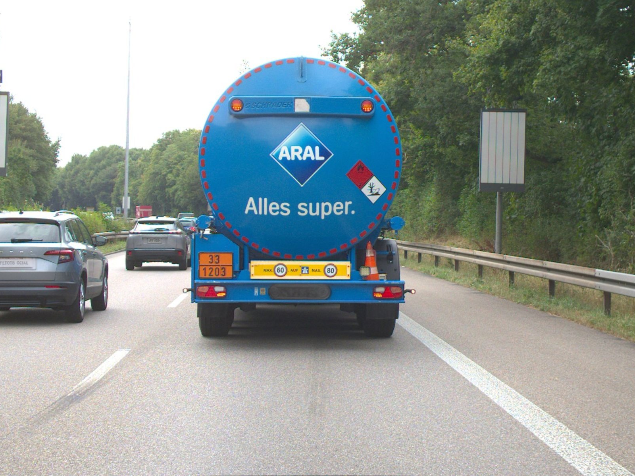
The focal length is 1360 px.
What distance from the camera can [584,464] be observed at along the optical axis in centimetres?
831

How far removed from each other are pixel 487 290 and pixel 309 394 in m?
18.3

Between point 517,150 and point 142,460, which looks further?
point 517,150

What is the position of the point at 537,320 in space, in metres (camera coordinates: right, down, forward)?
(3.36, 1.25, 20.73)

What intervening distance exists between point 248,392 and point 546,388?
105 inches

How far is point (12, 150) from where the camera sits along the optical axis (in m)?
37.9

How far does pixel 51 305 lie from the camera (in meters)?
17.9

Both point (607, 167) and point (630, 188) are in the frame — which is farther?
point (607, 167)

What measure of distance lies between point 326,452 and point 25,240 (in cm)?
1008

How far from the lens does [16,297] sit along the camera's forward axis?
17.7 meters

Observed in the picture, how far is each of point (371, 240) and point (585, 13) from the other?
30.1ft

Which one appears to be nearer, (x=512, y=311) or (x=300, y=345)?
(x=300, y=345)

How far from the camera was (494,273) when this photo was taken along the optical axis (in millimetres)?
32534

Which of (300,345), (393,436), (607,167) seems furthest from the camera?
(607,167)

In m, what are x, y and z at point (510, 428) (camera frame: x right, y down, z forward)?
(1.39, 1.36, 9.83)

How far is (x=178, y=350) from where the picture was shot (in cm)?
1530

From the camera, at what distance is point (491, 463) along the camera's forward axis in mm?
8335

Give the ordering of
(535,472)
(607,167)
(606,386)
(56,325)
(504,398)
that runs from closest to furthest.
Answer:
(535,472) < (504,398) < (606,386) < (56,325) < (607,167)

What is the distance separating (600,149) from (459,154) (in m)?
21.4

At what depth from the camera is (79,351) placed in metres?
15.2

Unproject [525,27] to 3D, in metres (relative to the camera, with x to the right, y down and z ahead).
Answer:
(4.02, -4.04, 26.33)

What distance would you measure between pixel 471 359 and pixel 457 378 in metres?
1.75

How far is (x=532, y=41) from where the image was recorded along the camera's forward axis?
2645 cm
